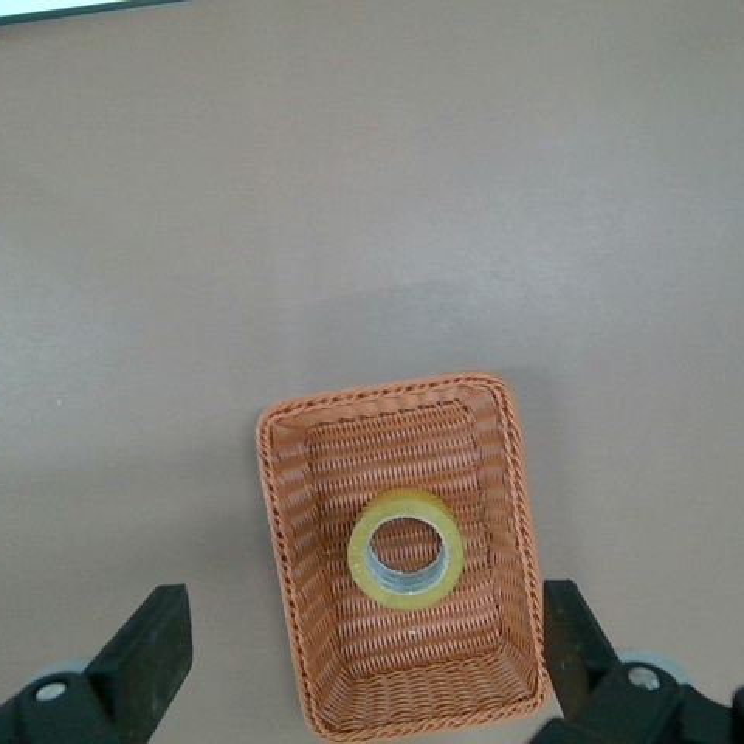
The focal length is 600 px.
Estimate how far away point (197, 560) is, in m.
0.625
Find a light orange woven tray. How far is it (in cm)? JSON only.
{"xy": [383, 673], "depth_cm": 63.2}
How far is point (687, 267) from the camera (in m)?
0.606
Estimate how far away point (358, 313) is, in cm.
61.1
